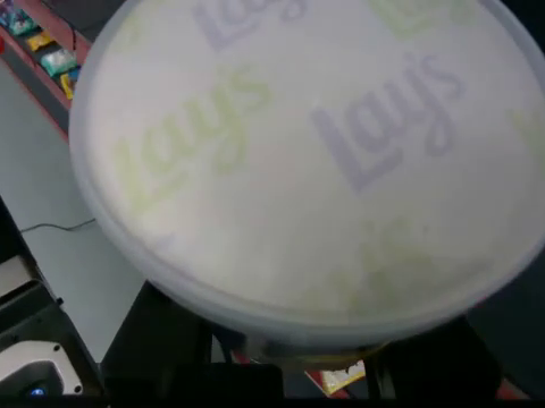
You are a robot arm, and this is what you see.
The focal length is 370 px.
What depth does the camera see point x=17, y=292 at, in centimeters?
Roughly 46.1cm.
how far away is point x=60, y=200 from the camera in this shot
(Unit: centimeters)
Roughly 153.7cm.
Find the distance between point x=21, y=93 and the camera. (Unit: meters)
Roughly 1.946m.
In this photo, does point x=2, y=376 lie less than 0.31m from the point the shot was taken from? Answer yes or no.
No.
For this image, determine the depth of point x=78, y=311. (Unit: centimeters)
Roughly 129.7cm.
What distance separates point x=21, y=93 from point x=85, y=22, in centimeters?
Roughly 171.6cm.
